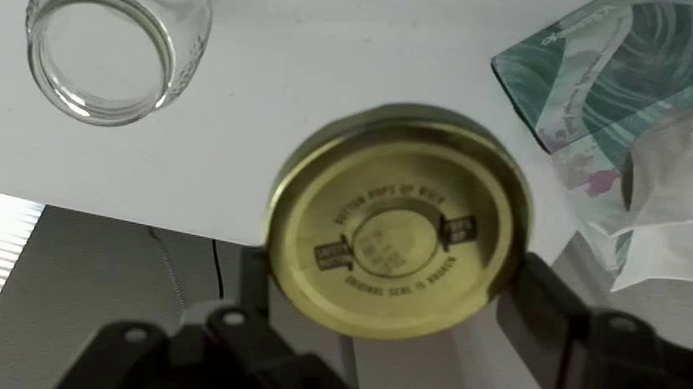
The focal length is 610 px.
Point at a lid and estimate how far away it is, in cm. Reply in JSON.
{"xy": [397, 227], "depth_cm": 15.0}
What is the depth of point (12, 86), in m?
0.45
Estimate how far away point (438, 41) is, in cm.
43.0
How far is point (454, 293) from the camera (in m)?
0.16
